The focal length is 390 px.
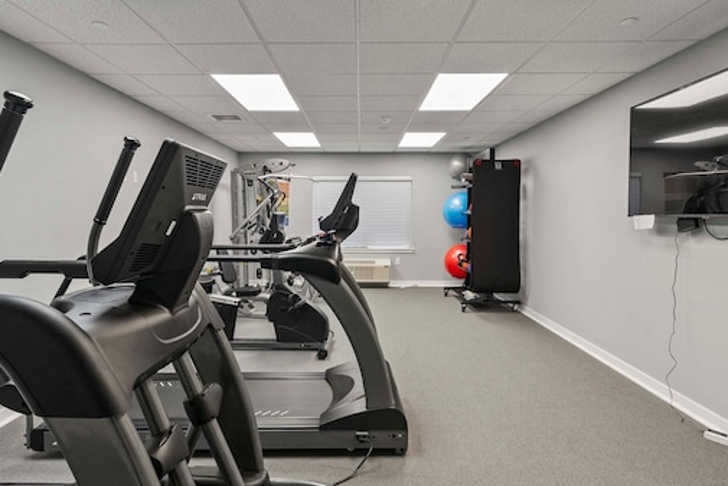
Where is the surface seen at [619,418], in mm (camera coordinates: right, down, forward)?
(1585, 1098, 2534)

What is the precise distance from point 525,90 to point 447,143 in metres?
2.52

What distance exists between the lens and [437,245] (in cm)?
701

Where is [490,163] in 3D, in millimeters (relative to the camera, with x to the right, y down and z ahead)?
(1657, -1055, 5213)

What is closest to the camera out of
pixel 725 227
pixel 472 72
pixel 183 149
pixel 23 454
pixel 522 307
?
pixel 183 149

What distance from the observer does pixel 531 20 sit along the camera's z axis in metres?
2.26

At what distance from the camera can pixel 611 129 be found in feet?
11.4

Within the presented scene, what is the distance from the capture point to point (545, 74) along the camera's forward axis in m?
3.11

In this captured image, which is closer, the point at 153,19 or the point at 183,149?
the point at 183,149

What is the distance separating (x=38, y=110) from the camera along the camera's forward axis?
2458 mm

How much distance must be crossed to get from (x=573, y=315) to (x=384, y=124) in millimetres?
2954

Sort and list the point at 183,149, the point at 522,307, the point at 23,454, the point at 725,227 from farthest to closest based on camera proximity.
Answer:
the point at 522,307
the point at 725,227
the point at 23,454
the point at 183,149

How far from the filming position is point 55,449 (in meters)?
2.02

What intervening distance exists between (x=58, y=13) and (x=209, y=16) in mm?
813

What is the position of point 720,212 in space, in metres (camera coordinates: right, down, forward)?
(2.04, -0.18, 2.35)

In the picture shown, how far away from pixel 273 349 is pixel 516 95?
3278 mm

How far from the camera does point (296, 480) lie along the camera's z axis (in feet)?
5.58

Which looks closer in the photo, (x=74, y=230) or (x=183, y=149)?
(x=183, y=149)

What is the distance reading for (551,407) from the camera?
8.68 ft

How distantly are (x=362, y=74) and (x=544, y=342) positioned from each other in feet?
10.2

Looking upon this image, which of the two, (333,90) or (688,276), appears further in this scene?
(333,90)

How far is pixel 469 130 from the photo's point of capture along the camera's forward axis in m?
5.14

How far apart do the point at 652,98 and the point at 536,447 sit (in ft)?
8.15
